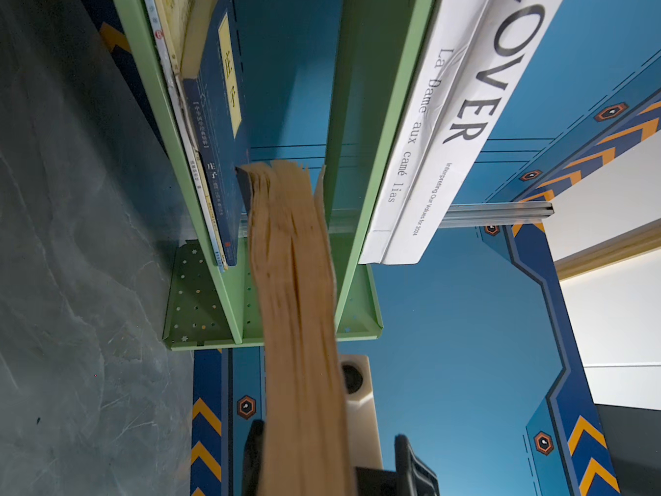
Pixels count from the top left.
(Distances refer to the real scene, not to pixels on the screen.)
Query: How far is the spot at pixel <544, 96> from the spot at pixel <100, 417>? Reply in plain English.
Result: Estimated: 29.8 in.
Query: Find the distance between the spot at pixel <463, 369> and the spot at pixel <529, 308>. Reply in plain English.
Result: Approximately 9.5 in.
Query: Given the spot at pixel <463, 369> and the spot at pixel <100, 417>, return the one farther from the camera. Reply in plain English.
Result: Looks like the spot at pixel <463, 369>.
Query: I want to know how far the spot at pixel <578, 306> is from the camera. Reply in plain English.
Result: Roughly 85.6 in from the viewpoint.
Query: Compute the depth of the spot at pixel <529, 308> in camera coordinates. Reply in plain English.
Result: 35.5 in from the camera.
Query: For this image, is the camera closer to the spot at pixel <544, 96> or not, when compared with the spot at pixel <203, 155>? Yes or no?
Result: no
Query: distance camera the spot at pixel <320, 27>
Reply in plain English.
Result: 16.4 in from the camera.
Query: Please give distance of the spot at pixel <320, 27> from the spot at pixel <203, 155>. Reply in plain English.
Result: About 11.1 in apart.
